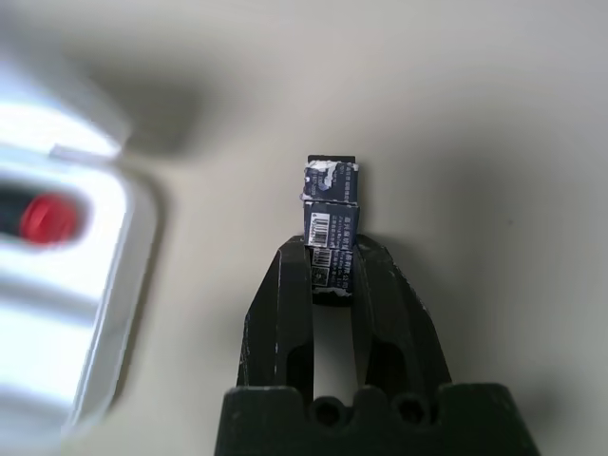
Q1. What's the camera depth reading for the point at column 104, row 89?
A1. Depth: 136 millimeters.

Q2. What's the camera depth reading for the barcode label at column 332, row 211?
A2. Depth: 113 millimeters.

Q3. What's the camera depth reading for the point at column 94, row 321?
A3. Depth: 122 millimeters.

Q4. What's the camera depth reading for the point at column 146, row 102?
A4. Depth: 135 millimeters.

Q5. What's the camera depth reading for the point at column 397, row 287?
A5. Depth: 93 millimeters.

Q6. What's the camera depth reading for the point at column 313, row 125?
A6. Depth: 127 millimeters.

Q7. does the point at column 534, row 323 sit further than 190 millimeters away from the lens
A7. no

